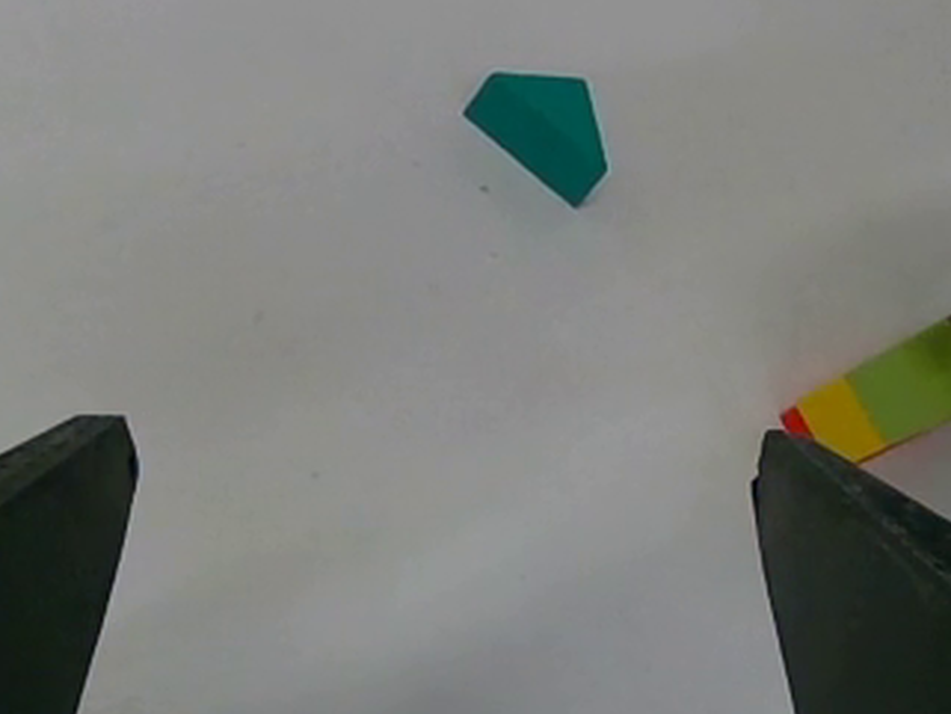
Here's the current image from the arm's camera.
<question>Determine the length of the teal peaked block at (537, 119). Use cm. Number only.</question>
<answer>4.5</answer>
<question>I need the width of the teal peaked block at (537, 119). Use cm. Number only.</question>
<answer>3.2</answer>
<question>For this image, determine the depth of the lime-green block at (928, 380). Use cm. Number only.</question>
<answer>31.9</answer>
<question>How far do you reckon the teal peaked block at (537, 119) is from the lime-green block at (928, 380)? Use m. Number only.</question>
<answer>0.139</answer>
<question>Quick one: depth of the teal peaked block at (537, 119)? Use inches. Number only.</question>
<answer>14.3</answer>
